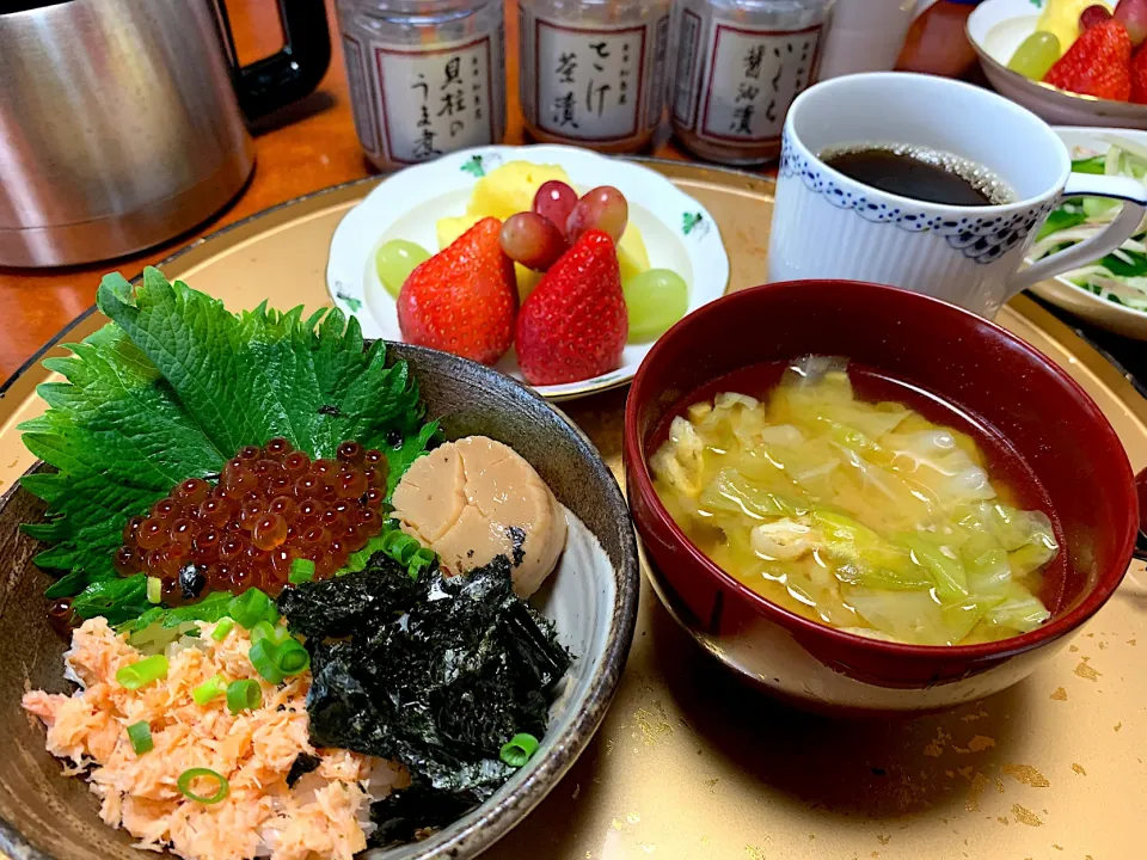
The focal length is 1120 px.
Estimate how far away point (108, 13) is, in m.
0.322
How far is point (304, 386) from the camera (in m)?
0.288
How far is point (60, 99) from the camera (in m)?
0.326
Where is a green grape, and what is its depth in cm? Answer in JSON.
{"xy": [655, 302], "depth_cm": 33.4}
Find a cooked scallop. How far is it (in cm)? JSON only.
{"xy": [483, 510], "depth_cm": 25.8}
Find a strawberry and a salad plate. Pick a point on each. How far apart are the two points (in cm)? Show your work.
Strawberry: pixel (575, 317), depth ≈ 30.5 cm
Salad plate: pixel (452, 192), depth ≈ 37.5 cm
Difference across the image ≈ 6.4 cm
Depth difference = 37.5 − 30.5 = 7.0 cm
Distance = √(difference across the image² + depth difference²) = √(6.4² + 7.0²) = 9.5 cm
